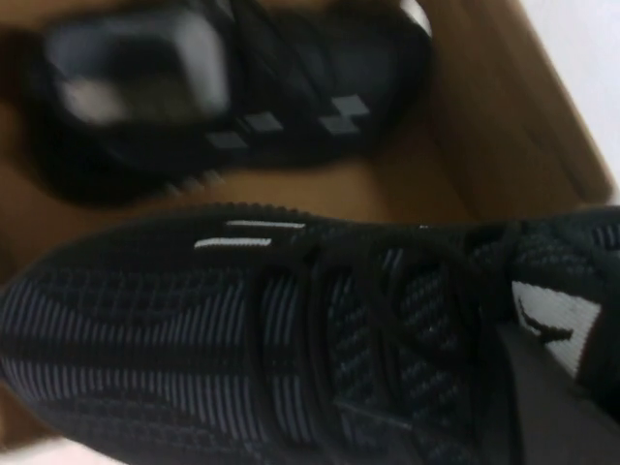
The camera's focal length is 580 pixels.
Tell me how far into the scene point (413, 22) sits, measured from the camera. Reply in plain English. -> From where the picture was taken, point (413, 22) is about 365 mm away.
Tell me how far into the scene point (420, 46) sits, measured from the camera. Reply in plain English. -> From where the picture was taken, point (420, 46) is about 366 mm away.
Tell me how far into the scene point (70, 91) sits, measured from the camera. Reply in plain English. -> From where the picture was taken, point (70, 91) is about 299 mm away.
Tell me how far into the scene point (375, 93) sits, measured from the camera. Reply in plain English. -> From where the picture was taken, point (375, 93) is about 355 mm away.
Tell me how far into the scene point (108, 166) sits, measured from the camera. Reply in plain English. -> From where the picture was taken, point (108, 166) is about 335 mm away.
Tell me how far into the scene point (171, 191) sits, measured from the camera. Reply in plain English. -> From where the picture was taken, point (171, 191) is about 364 mm away.
